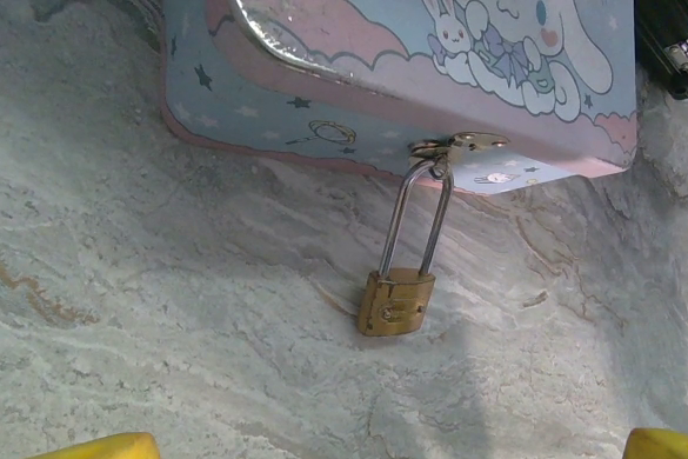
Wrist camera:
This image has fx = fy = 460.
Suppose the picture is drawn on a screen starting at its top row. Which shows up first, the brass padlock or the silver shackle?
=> The silver shackle.
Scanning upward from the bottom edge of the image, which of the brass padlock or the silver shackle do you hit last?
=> The silver shackle.
